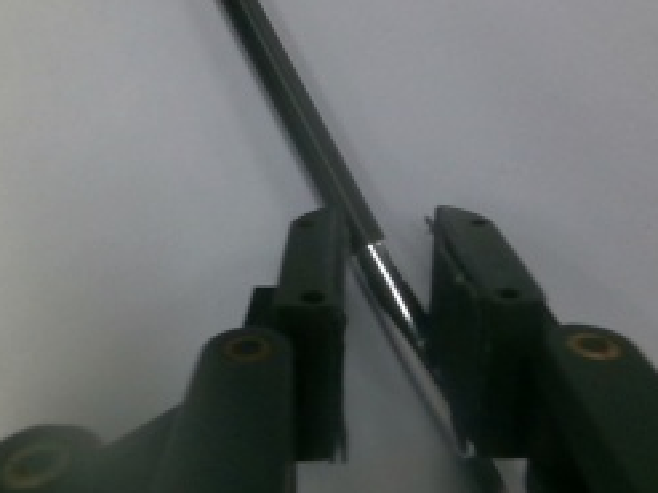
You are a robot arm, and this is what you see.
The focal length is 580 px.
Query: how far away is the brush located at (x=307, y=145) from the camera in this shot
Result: That's 119 mm.
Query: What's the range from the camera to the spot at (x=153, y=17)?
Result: Roughly 127 mm.
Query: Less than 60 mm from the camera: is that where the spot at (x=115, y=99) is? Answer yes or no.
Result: No.
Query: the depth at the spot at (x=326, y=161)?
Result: It's 118 mm away.
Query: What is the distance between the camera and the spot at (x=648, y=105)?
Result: Estimated at 120 mm.
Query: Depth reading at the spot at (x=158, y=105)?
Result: Somewhere near 122 mm.
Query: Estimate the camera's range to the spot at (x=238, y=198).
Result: 118 mm from the camera.
